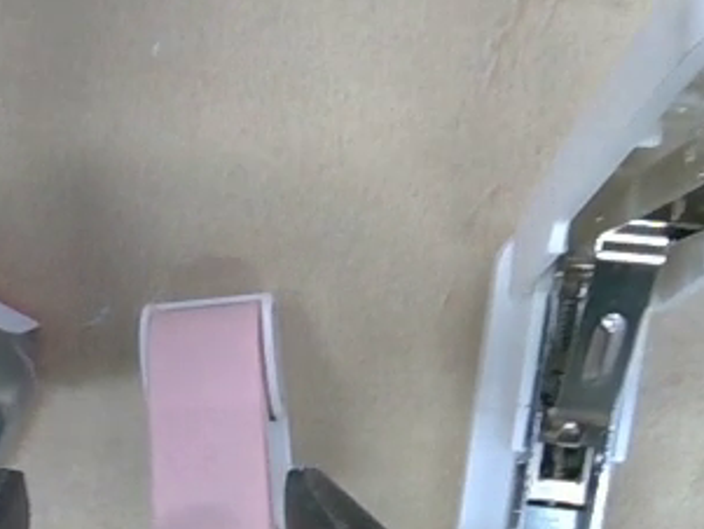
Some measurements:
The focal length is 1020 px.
* **estimated 3D distance, pixel (698,92) to pixel (518,263):** 3.1in
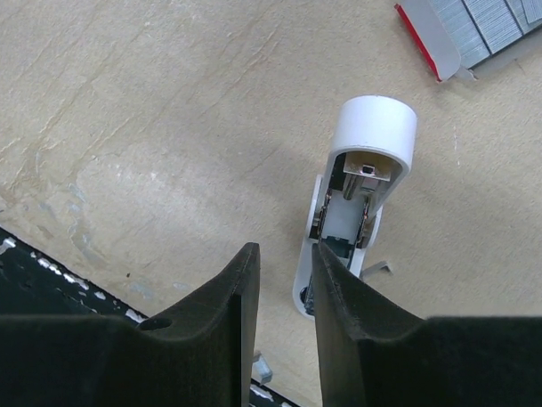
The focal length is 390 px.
* **estimated 3D distance, pixel (179,127) to pixel (135,69):** 1.2in
